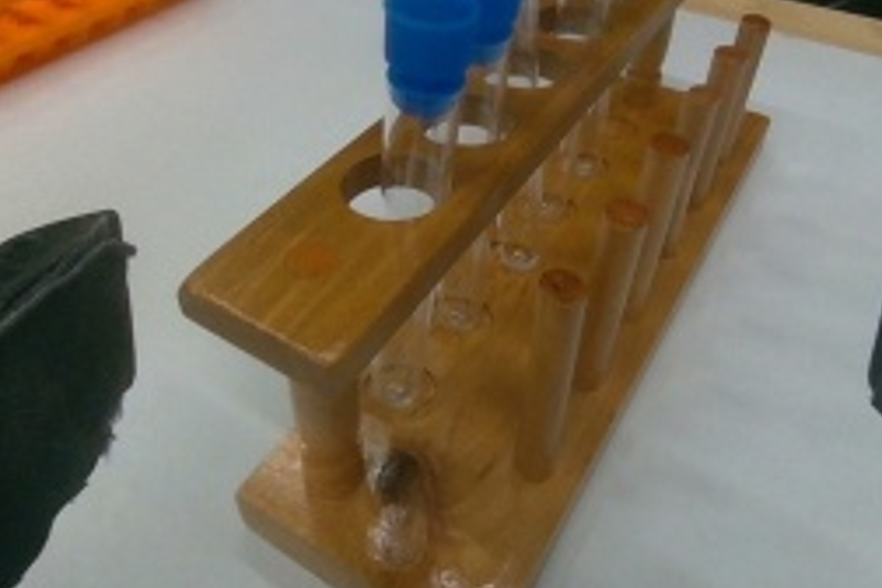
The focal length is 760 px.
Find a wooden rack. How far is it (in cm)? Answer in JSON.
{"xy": [316, 281], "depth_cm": 13.1}
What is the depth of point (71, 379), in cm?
7.4
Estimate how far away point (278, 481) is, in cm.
17.8
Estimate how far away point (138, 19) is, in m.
0.41
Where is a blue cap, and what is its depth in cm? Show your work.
Pixel: (432, 12)
Opposite edges: (386, 52), (470, 52)
Size in pixels = 470 − 386 = 84 px
True size ≈ 1.4 cm
Depth = focal length × true size ÷ size in pixels = 760 × 1.4 ÷ 84 = 12.7 cm
